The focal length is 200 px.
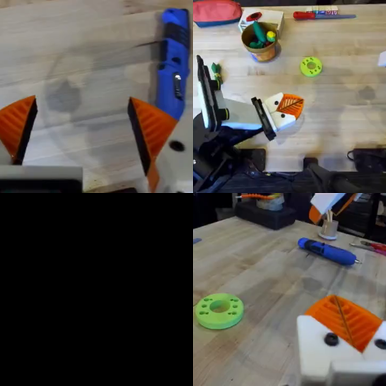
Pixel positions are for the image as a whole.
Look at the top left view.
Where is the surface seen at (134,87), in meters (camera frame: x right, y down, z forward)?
(0.073, -0.018, 0.384)

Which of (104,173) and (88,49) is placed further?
(104,173)

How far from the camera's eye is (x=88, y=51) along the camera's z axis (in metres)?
0.364

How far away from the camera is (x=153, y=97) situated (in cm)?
39.2

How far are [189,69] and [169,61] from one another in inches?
2.78

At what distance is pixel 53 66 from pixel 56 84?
34 millimetres

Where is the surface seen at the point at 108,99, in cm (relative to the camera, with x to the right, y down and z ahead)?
(2.3, 0.5, 38.0)

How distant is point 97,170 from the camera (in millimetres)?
393

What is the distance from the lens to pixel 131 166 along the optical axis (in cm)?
40.3

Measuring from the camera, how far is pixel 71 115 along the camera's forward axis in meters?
0.372

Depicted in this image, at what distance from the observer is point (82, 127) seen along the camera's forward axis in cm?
37.8

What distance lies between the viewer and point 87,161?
38.8 centimetres

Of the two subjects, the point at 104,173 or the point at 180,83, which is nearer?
the point at 180,83

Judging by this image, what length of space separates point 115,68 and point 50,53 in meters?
0.126

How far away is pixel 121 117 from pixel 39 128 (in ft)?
0.519

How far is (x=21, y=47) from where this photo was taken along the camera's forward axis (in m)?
0.346

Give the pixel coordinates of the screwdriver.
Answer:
(174, 67)
